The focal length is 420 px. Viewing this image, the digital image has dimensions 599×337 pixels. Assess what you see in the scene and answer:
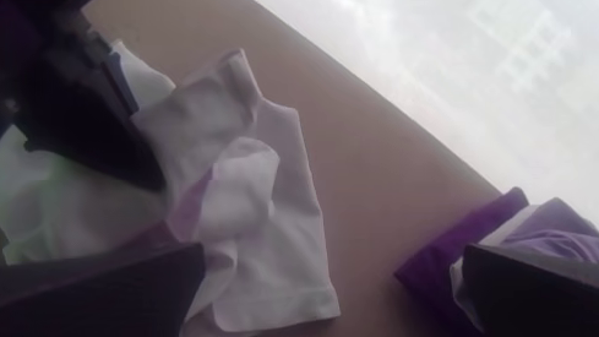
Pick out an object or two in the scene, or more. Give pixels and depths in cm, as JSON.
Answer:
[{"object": "t-shirt", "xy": [281, 248], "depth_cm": 32.6}]

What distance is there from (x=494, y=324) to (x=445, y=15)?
58.1 centimetres

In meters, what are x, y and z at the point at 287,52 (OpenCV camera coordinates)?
(-0.015, -0.132, 0.468)

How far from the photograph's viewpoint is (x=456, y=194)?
0.436 metres

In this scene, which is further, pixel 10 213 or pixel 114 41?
pixel 114 41

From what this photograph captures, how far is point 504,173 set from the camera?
2.000ft

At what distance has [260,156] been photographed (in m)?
0.320

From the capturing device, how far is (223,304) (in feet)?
0.965

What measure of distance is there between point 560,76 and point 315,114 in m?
0.373

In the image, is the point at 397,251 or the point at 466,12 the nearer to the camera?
the point at 397,251

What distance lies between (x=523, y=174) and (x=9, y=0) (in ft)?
2.269

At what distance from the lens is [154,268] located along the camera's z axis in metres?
0.083

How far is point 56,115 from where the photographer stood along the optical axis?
7.92 inches

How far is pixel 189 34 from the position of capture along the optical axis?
0.443 metres

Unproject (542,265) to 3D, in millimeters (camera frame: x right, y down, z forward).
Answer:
(46, 19, 70)

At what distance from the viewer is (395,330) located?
344mm

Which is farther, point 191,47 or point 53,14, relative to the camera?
point 191,47

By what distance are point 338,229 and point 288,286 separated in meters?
0.085
